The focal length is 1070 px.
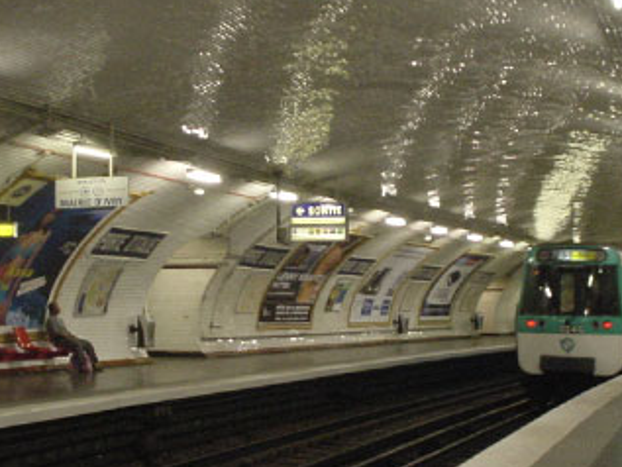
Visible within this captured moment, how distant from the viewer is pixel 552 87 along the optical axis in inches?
436

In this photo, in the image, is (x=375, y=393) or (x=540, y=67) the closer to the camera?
(x=540, y=67)

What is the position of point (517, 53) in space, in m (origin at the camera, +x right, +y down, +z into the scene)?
(1.83, -1.60, 9.52)

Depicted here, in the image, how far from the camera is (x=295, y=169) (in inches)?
670

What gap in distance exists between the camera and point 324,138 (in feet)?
47.0

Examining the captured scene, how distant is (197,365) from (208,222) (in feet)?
8.74

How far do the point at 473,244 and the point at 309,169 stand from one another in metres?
14.7

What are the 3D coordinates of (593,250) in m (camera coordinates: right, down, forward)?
(4.60, 0.27, 17.40)

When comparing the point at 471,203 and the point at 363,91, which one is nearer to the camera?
the point at 363,91

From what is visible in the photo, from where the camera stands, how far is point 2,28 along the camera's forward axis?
8464 millimetres

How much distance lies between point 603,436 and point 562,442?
1133 mm

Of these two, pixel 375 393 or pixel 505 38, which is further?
pixel 375 393

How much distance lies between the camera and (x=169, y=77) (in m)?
10.4

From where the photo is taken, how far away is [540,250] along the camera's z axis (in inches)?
704

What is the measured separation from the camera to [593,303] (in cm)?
1714

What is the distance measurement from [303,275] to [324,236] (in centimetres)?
654

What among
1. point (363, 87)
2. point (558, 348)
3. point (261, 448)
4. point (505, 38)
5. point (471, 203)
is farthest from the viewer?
point (471, 203)

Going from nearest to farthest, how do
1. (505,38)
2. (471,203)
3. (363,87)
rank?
1. (505,38)
2. (363,87)
3. (471,203)

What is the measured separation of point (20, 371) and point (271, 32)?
8.23 m

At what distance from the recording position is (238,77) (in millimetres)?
10463

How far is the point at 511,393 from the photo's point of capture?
23758mm

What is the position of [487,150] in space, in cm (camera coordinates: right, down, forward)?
(256, -121, 1550)

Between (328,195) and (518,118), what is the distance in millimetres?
7044
